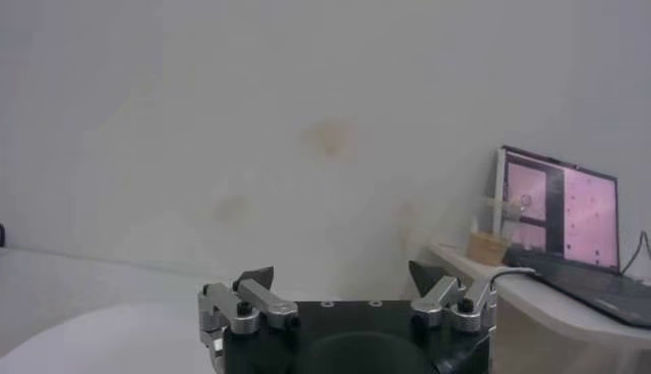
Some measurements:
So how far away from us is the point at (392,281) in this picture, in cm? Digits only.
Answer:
74.2
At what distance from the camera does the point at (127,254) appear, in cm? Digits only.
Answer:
62.0
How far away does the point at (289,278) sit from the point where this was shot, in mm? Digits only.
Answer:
695
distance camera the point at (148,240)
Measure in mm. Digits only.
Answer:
624
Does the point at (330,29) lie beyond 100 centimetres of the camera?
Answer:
No
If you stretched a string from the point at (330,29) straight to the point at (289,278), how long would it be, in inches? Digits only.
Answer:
19.5
